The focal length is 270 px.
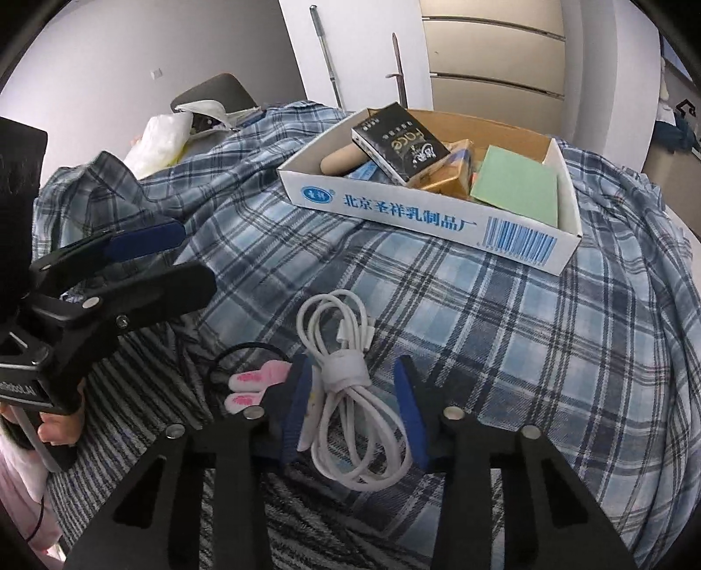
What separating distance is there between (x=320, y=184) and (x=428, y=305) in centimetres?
12.3

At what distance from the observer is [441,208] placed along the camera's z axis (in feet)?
0.534

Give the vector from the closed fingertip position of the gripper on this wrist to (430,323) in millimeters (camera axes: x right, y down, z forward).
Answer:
(46, -19, 21)

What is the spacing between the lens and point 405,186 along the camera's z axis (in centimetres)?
17.9

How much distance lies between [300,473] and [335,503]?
0.022 meters

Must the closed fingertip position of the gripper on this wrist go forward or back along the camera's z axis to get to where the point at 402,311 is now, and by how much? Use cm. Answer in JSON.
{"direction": "forward", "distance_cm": 2.9}

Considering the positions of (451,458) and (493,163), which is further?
(493,163)

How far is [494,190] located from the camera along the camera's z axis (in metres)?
0.165

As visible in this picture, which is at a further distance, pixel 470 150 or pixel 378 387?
pixel 470 150

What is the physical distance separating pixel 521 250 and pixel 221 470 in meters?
0.192

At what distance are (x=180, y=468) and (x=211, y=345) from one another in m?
0.125

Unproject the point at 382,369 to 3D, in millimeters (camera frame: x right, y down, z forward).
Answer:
(18, 41, 139)

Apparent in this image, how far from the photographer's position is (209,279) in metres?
0.091

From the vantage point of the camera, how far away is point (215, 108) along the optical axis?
364 mm

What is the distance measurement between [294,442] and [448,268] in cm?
14.1

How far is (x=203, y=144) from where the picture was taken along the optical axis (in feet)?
1.222

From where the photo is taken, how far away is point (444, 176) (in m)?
0.171

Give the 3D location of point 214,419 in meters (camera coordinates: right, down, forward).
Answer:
(-0.067, 0.063, 0.111)

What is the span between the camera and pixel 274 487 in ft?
0.306

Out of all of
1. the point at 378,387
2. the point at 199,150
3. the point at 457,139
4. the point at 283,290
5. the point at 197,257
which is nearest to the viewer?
the point at 378,387

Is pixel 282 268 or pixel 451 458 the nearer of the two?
pixel 451 458

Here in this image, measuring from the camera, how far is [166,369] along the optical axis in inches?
4.98

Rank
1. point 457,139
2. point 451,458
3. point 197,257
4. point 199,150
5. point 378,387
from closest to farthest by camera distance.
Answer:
point 451,458
point 378,387
point 197,257
point 457,139
point 199,150

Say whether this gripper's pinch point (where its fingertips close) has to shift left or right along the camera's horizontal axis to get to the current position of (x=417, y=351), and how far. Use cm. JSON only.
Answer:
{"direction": "right", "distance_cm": 3.6}

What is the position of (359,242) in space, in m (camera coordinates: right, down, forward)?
(0.007, -0.036, 0.192)

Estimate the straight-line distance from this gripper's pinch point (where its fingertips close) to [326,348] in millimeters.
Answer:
25

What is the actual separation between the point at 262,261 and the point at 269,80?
3379 millimetres
